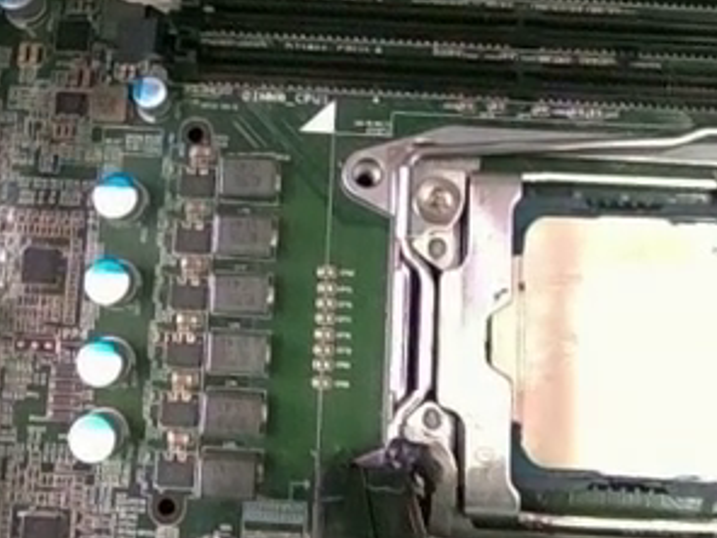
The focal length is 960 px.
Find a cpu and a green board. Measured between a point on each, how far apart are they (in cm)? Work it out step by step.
Cpu: at (628, 342), depth ≈ 16.5 cm
Green board: at (18, 338), depth ≈ 17.4 cm
Difference in the image plane ≈ 10.8 cm
Depth difference = 17.4 - 16.5 = 0.9 cm
Straight-line distance = √(difference in the image plane² + depth difference²) = √(10.8² + 0.9²) = 10.8 cm
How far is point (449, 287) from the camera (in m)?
0.169
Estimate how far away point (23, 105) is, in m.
0.183
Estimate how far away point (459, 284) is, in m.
0.169
